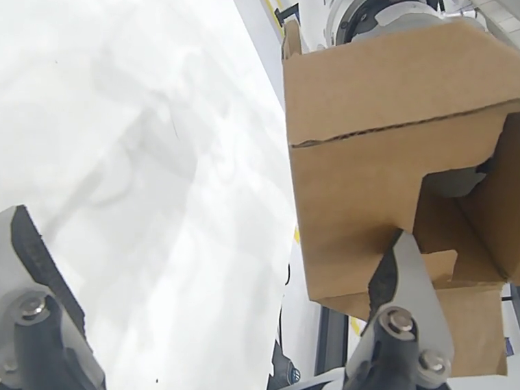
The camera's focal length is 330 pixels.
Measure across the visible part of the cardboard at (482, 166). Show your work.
Physical span: about 10.3 cm
Endpoints: (480, 301), (485, 33)
Span in pixels = sqrt((485 - 480)^2 + (301 - 33)^2) = 268 px
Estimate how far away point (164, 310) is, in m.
0.292
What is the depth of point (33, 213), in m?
0.209
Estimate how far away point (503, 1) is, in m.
4.805
